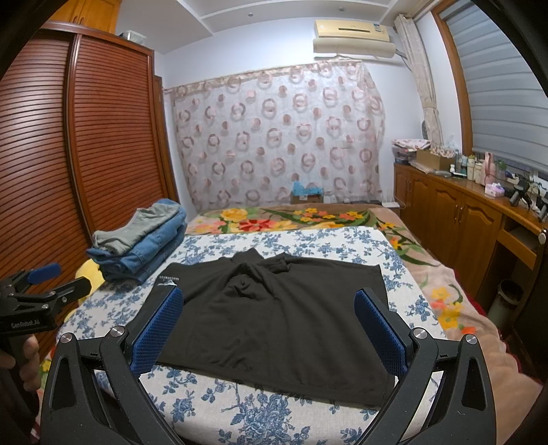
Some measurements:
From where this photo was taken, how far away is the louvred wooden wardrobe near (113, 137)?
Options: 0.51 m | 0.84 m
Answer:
0.84 m
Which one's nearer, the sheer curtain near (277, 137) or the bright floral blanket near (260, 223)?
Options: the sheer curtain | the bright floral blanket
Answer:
the bright floral blanket
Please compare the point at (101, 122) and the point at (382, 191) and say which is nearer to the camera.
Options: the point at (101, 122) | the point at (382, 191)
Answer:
the point at (101, 122)
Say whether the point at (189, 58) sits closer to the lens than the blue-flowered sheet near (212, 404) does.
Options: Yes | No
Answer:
No
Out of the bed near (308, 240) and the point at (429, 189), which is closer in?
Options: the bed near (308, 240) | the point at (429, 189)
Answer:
the bed near (308, 240)
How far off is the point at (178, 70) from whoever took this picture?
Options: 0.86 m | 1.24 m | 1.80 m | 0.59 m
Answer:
1.80 m
